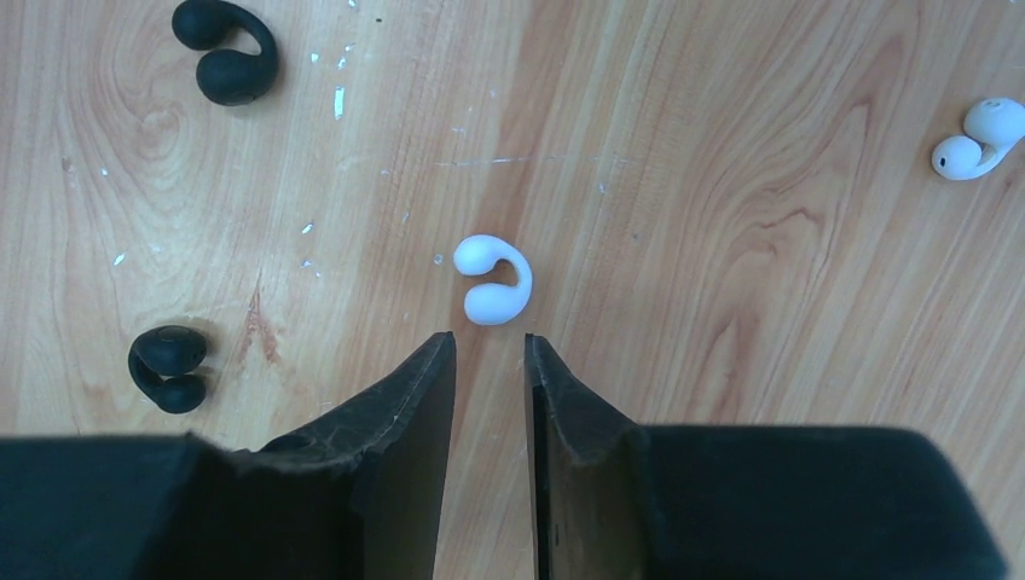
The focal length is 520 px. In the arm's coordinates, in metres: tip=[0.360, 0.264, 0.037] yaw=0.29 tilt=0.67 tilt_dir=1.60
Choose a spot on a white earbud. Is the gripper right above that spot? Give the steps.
White earbud: pixel (496, 301)
Going straight down, the gripper lands at: (477, 329)
Offset right in the image ≈ 0.005 m
Offset up in the image ≈ 0.011 m
Image right, in the arm's axes = (cos(yaw), sin(yaw)) = (cos(0.29), sin(0.29)) = (0.958, 0.286)
Image up, in the arm's axes = (-sin(yaw), cos(yaw)) = (-0.286, 0.958)
Move = offset right * image right + offset up * image up = 0.005 * (0.958, 0.286) + 0.011 * (-0.286, 0.958) = (0.002, 0.012) m
Goal = tip + move = (0.360, 0.264) + (0.002, 0.012) = (0.362, 0.276) m
Distance to move = sqrt(0.002^2 + 0.012^2) = 0.012 m
Lined up (within 0.02 m)? 0.012 < 0.02, so yes
